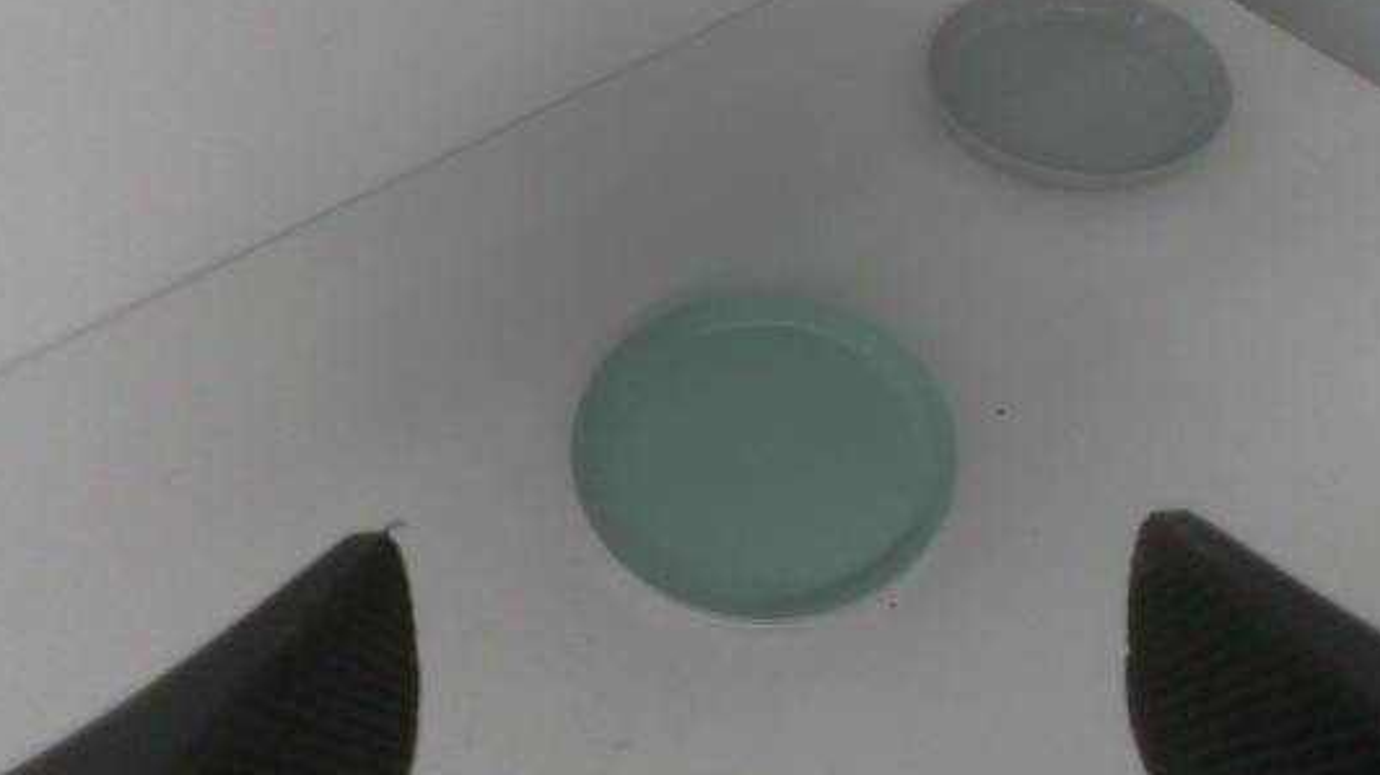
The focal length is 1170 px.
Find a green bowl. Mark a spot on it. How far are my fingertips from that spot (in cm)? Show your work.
Where the fingertips would meet: at (769, 614), depth ≈ 11.9 cm
Green bowl: at (763, 447), depth ≈ 59.3 cm
Forward = object depth - fingertip depth = 59.3 - 11.9 = 47.4 cm
Right of the fingertips ≈ 1.3 cm
Down from the fingertips ≈ 3.9 cm
Straight-line distance = √(forward² + right² + down²) = √(47.4² + 1.3² + 3.9²) = 47.6 cm
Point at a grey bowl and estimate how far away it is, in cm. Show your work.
Location: (1075, 76)
Opposite edges: (932, 84), (1228, 84)
Size in pixels = 1228 - 932 = 296 px
Real size ≈ 17.8 cm
Depth = focal length · real size / size in pixels = 1170 · 17.8 / 296 = 70.4 cm
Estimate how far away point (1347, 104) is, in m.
0.729
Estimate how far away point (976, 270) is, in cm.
66.2
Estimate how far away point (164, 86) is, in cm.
58.2
